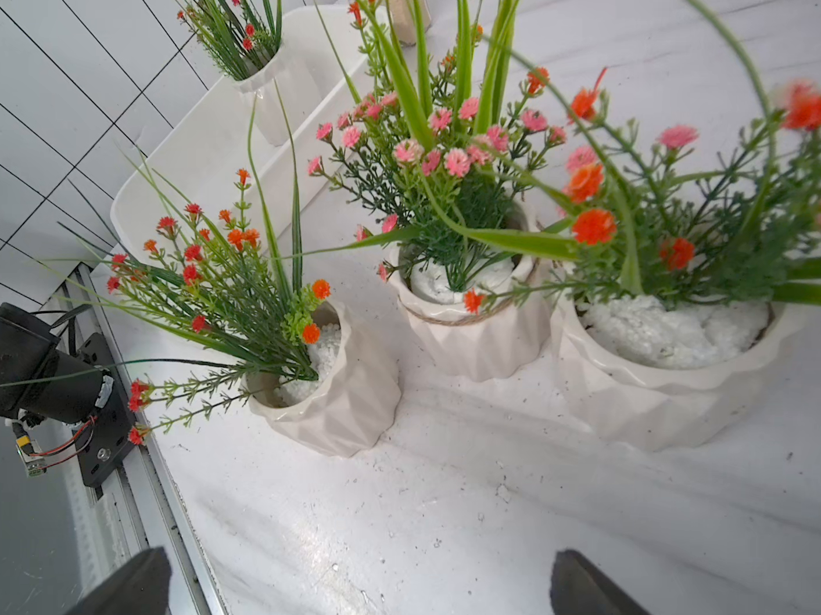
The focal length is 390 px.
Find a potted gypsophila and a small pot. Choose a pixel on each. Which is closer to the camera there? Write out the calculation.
Potted gypsophila: pixel (236, 27), depth ≈ 42.5 cm
Small pot: pixel (340, 419), depth ≈ 23.7 cm
Comparison: 23.7 < 42.5
Answer: small pot
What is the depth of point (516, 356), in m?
0.237
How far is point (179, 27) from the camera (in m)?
0.569
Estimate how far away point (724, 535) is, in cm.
18.0
